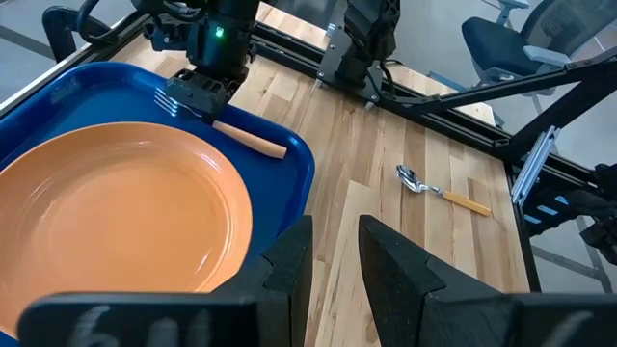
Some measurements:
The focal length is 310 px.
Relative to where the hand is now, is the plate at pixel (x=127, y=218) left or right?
left
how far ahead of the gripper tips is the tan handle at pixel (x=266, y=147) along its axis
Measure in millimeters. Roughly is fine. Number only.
352
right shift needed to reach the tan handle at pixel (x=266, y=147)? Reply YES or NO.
NO
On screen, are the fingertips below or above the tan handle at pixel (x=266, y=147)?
below
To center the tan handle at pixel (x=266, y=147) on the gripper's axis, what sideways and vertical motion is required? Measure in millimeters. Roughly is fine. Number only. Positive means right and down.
-77, 62
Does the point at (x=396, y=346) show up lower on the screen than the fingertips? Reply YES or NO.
YES
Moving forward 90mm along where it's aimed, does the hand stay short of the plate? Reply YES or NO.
YES
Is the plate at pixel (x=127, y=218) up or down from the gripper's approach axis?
down
